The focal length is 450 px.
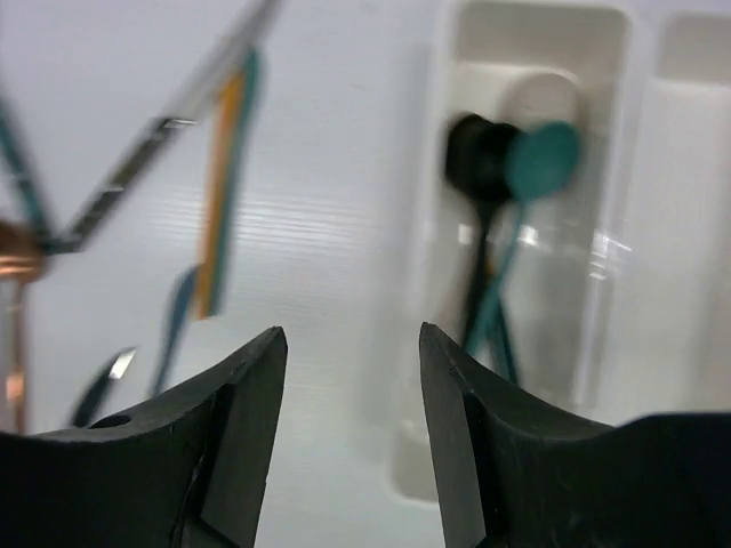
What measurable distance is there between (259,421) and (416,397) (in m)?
0.194

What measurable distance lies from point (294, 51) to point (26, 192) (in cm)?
21.0

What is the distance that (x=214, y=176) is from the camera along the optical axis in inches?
11.78

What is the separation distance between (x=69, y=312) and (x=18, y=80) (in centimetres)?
16.5

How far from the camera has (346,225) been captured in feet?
0.957

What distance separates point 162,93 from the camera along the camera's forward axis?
0.984 ft

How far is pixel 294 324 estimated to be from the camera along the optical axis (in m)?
0.300

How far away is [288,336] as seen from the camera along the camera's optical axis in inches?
11.82

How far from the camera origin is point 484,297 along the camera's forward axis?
0.889ft

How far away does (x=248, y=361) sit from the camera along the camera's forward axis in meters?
0.109

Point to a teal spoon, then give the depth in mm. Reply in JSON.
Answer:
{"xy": [538, 160], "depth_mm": 245}

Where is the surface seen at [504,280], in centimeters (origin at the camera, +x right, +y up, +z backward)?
(8.2, -0.2, -27.0)

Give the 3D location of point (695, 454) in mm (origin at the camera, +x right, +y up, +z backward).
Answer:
(23, -13, -32)

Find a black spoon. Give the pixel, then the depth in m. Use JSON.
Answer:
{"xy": [474, 160], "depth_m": 0.245}

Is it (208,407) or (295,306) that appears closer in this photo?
(208,407)

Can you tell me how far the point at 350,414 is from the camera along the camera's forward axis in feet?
0.980

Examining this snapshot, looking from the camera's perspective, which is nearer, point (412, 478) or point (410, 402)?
point (412, 478)

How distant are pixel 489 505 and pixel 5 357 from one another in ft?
1.253

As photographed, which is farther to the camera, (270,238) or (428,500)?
(270,238)
